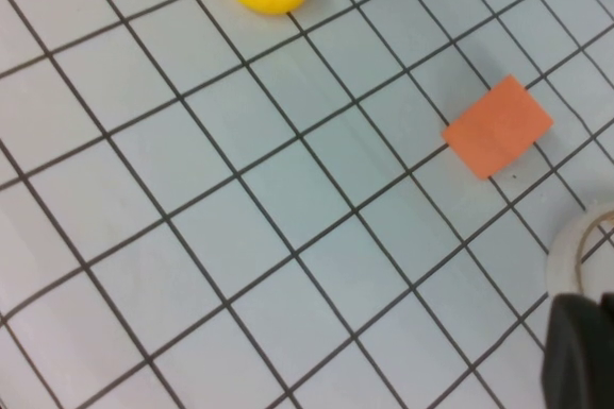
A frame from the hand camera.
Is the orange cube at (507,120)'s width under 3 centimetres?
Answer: No.
